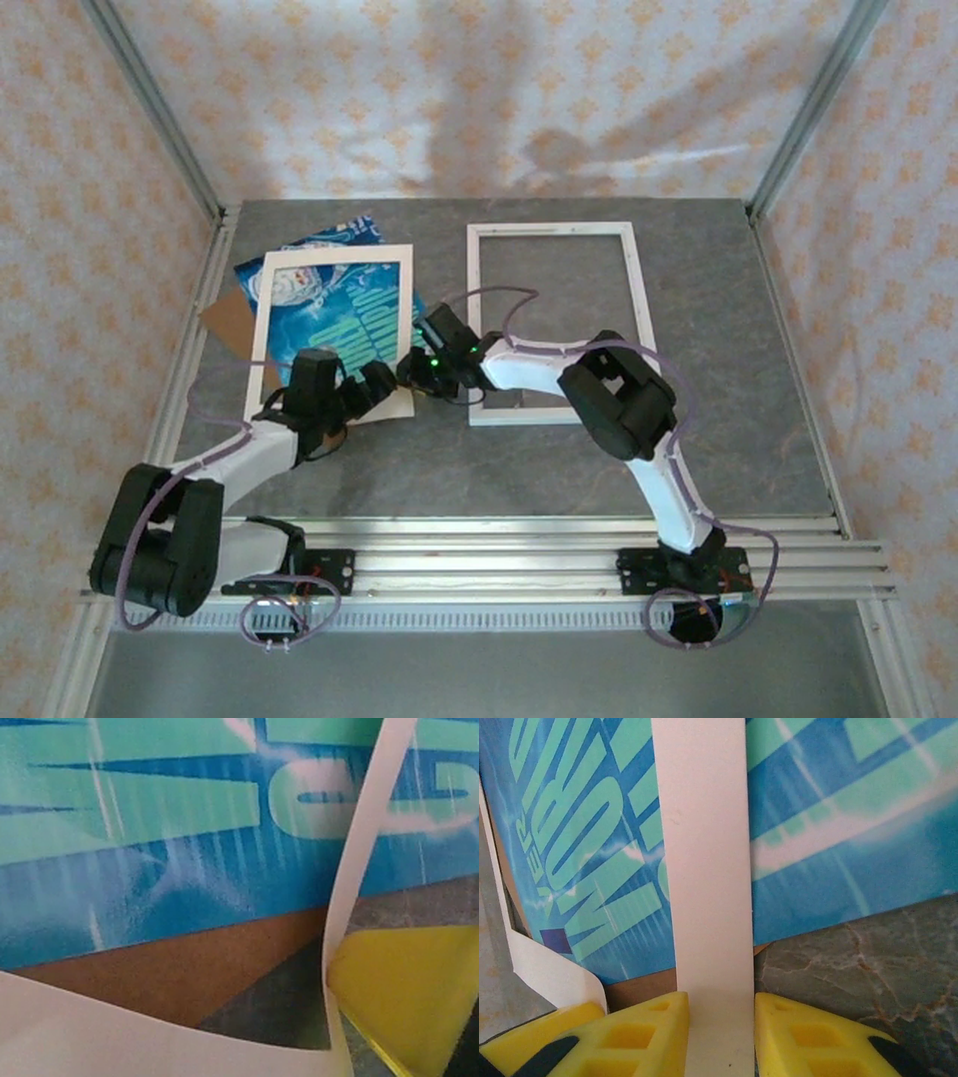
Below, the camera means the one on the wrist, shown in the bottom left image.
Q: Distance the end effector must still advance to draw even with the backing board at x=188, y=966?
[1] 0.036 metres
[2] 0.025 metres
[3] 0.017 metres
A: [1]
